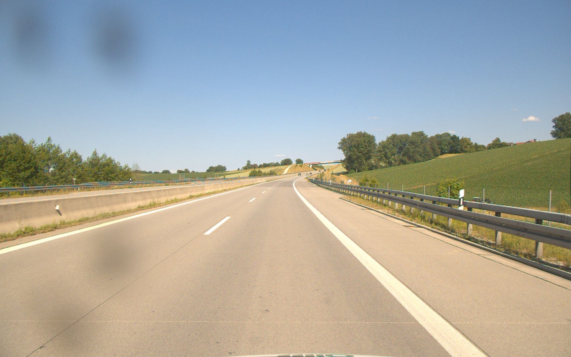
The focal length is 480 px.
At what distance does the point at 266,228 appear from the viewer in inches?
581

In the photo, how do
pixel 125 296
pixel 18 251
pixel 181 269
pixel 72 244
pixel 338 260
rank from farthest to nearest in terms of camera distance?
pixel 72 244 → pixel 18 251 → pixel 338 260 → pixel 181 269 → pixel 125 296

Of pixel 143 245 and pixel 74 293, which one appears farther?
pixel 143 245

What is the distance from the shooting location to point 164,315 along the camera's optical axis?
5410 mm

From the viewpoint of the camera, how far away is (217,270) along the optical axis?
7.93 meters

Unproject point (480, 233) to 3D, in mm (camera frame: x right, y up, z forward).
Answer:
(5235, -1524, 13242)

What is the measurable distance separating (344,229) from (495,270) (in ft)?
22.3

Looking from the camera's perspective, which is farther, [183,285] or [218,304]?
[183,285]

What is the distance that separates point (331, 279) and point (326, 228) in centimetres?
731

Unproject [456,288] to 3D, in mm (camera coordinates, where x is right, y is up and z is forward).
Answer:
(2351, -1524, 6784)

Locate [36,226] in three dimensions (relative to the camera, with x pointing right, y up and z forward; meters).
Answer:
(-6.96, -1.33, 13.16)

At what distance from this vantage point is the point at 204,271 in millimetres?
7801

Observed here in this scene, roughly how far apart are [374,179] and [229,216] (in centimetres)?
4904

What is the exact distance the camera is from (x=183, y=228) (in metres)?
14.5

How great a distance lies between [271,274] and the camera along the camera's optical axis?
7.77 m

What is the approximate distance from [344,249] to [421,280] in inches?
126

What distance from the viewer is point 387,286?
22.6 feet

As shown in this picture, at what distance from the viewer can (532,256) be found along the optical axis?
958 centimetres

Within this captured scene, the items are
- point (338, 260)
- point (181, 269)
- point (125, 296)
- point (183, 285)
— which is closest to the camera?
point (125, 296)

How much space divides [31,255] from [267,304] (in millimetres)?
5774

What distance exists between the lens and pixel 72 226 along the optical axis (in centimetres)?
1461

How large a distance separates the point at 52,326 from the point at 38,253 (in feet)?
17.2

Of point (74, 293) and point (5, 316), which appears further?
point (74, 293)
